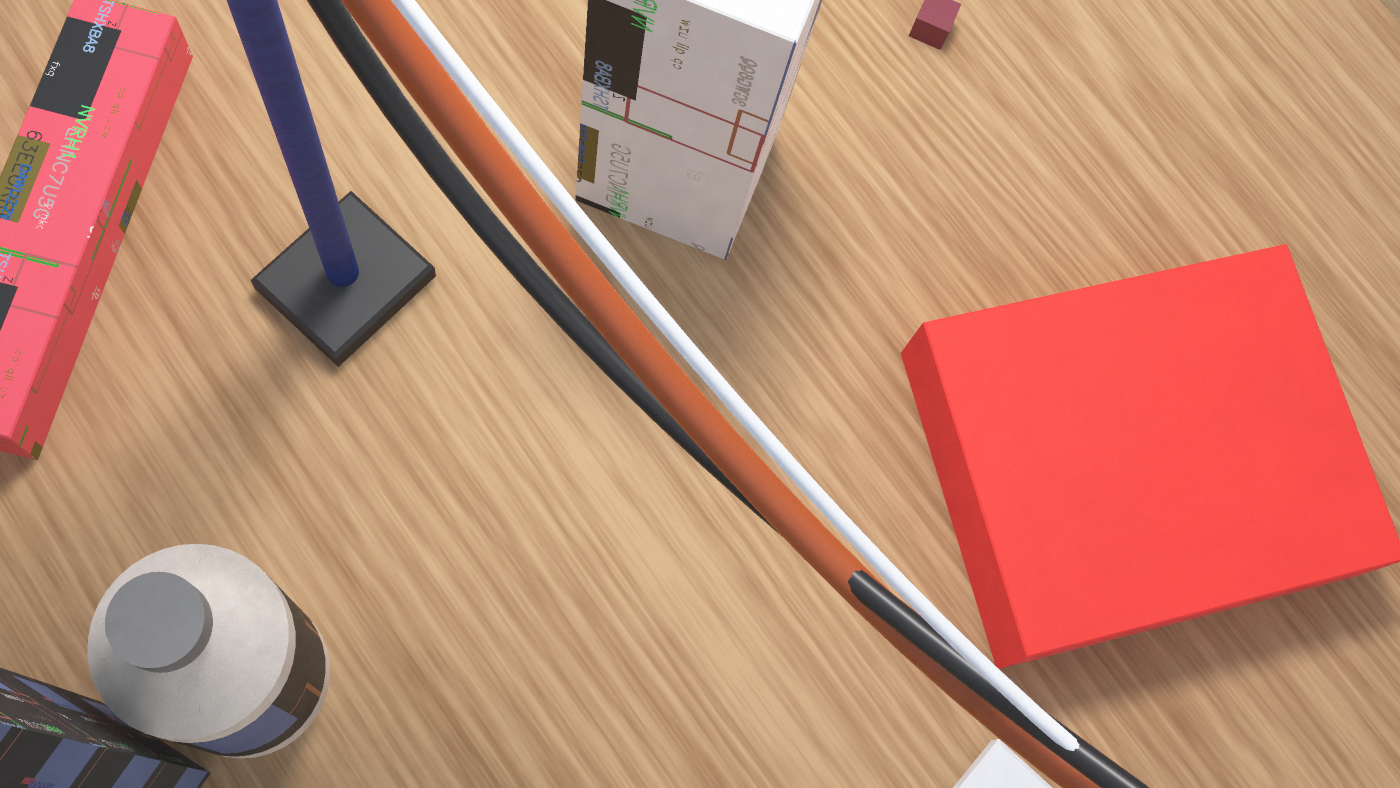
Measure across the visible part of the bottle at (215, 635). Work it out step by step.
True size ~ 6.5 cm
Endpoints: (183, 744), (239, 554)
Size in the image = sqrt((239 - 183)**2 + (744 - 554)**2) = 198 px
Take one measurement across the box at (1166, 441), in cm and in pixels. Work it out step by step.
True size ~ 18.0 cm
Endpoints: (945, 499), (1344, 396)
Size in the image = sqrt((1344 - 945)**2 + (499 - 396)**2) = 412 px
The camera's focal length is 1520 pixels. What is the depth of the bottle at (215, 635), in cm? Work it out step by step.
Depth = focal length * true size / size in the image = 1520 * 6.5 / 198 = 49.9 cm
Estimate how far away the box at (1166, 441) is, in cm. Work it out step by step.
Depth = focal length * true size / size in the image = 1520 * 18.0 / 412 = 66.4 cm
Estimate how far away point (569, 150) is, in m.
0.707
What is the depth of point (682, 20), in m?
0.524
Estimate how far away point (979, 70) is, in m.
0.742
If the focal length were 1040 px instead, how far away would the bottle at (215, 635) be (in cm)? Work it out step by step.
Depth = focal length * true size / size in the image = 1040 * 6.5 / 198 = 34.1 cm
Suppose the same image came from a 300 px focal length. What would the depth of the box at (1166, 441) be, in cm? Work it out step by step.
Depth = focal length * true size / size in the image = 300 * 18.0 / 412 = 13.1 cm
